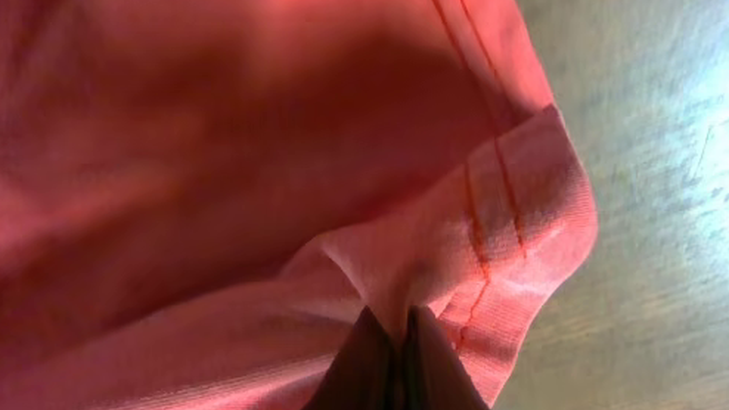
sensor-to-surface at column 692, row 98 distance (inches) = 5.0
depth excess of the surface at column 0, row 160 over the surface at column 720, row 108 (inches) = 1.7
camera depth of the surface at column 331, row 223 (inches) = 6.2
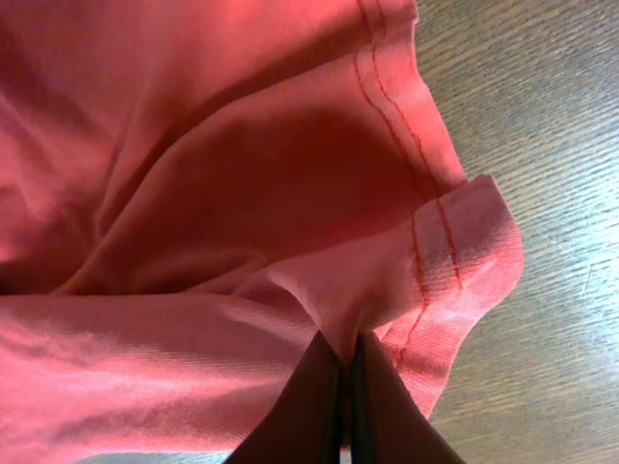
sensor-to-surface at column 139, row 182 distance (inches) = 7.5
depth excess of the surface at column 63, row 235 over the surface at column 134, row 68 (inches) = 1.4
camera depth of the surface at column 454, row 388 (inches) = 7.8
